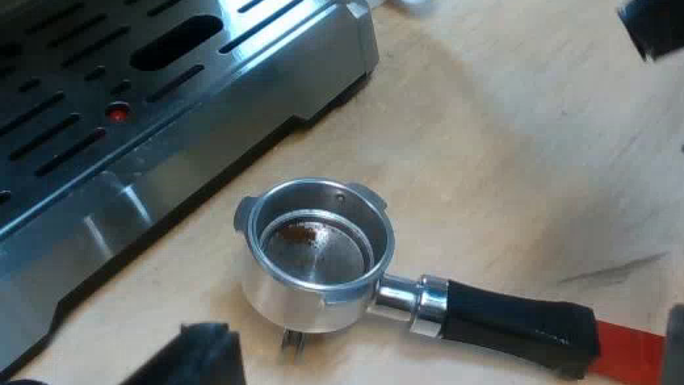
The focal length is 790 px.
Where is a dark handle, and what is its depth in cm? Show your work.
Position in the image: (553, 334)
Opposite edges: (445, 317), (597, 345)
Size in pixels = sqrt((597 - 445)**2 + (345 - 317)**2) = 155 px
True size ~ 6.9 cm
Distance from the camera = focal length * true size / size in pixels = 790 * 6.9 / 155 = 35.2 cm
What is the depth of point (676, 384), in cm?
11.2
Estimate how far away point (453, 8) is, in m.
0.557
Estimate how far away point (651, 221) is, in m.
0.440
